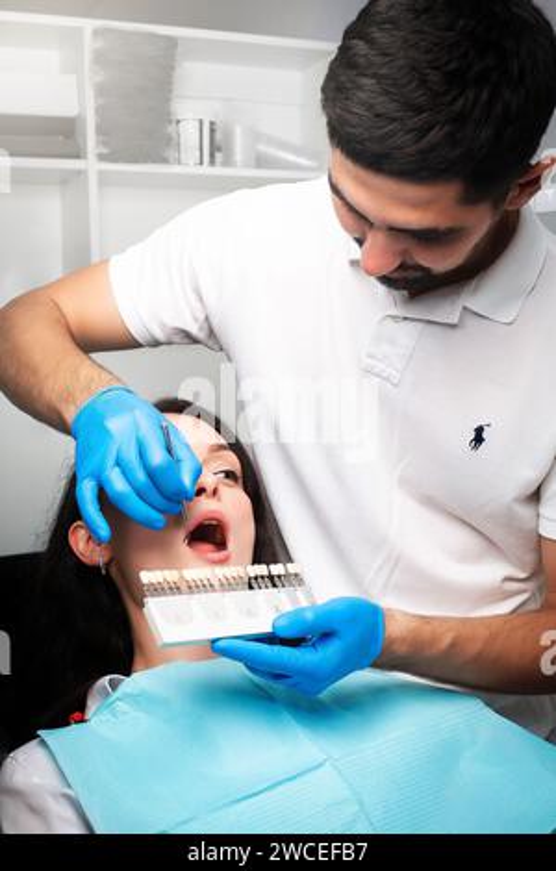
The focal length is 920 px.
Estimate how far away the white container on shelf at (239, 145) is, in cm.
219.9
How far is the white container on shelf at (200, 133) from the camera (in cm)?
212.3
